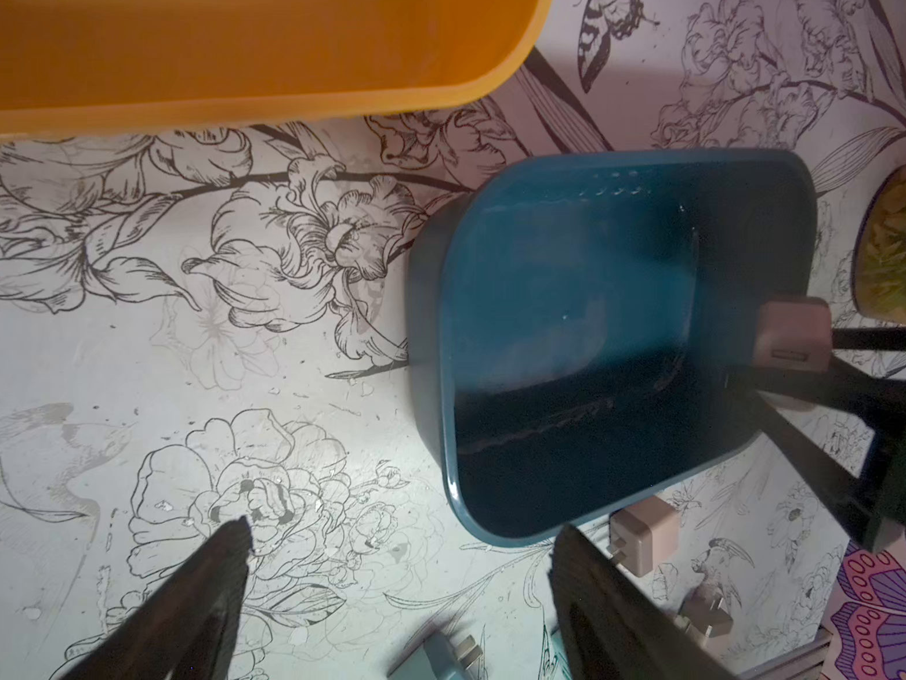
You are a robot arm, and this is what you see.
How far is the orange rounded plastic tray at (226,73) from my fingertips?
Approximately 0.176 m
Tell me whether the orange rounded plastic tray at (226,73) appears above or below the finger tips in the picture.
Above
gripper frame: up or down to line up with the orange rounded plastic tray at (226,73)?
Up
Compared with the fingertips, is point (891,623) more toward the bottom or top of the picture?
Bottom
